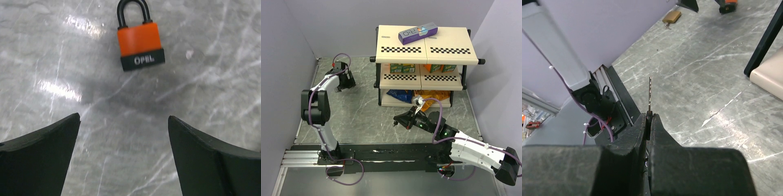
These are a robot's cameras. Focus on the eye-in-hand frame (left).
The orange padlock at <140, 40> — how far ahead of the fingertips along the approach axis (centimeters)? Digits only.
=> 6.5
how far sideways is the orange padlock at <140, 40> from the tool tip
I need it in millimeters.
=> right 16
